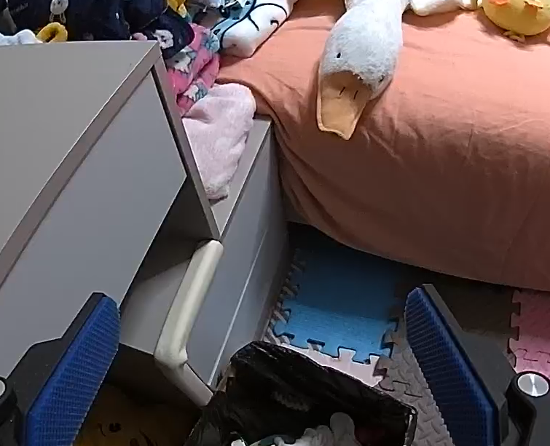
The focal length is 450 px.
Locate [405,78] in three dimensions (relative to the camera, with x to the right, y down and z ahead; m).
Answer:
(0.237, -0.257, 0.751)

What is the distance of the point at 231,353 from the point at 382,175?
1.399 ft

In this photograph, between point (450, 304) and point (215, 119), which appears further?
point (450, 304)

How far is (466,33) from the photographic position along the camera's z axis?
83.5 centimetres

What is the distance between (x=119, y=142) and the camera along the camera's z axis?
0.370m

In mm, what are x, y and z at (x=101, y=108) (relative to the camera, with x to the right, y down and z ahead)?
(-141, -91, 334)

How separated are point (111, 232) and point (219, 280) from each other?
0.309 m

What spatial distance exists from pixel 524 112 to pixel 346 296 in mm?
571

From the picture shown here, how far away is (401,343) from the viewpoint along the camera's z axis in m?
0.943

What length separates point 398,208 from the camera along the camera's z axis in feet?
2.781

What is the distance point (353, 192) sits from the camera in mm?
850

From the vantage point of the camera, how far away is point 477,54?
0.785 m

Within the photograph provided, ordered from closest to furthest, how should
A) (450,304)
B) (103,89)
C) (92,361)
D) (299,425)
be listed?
(92,361) → (103,89) → (299,425) → (450,304)

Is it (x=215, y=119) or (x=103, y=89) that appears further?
(x=215, y=119)

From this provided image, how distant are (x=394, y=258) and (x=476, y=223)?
0.215 m

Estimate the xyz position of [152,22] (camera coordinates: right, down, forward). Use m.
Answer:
(-0.188, -0.306, 0.619)

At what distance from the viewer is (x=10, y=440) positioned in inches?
2.66

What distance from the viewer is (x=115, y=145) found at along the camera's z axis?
36.3cm

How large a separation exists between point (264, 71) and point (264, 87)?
0.120 ft

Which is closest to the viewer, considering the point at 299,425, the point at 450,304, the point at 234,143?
the point at 234,143

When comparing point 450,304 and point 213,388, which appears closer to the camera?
point 213,388

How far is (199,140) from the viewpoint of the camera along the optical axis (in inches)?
26.79

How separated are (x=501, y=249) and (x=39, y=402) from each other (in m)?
0.928
